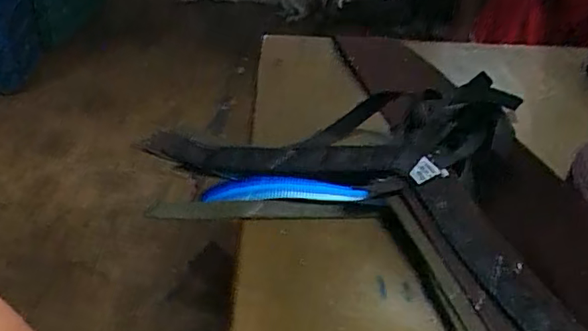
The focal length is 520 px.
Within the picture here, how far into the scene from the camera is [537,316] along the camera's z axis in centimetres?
32.8

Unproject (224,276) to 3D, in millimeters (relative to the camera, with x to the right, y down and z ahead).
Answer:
(-157, 251, 1182)

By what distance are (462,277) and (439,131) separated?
0.406ft

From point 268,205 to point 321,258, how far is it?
0.064 m

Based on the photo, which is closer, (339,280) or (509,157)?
(339,280)

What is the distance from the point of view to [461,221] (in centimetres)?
39.1

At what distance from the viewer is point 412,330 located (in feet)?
1.135

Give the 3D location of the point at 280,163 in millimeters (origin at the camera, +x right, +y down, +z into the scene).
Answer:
(-12, -1, 448)

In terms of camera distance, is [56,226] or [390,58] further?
[56,226]

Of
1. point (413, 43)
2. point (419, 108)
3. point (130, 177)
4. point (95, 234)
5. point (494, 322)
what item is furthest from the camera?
point (130, 177)

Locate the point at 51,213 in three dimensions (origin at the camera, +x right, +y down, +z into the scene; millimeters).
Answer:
(-691, 137, 1485)

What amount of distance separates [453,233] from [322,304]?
11.2 cm

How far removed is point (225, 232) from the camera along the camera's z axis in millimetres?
1244

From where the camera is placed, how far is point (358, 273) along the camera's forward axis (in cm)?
37.8

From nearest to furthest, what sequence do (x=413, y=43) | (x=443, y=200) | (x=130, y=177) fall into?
(x=443, y=200)
(x=413, y=43)
(x=130, y=177)

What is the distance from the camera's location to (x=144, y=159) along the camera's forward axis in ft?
5.307

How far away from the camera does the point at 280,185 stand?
1.427ft

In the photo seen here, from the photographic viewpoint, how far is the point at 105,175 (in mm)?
1653

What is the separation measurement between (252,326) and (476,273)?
157 mm

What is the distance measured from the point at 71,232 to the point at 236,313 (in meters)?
1.258

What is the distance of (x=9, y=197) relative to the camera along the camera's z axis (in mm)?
1516

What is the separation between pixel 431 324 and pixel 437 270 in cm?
4.3
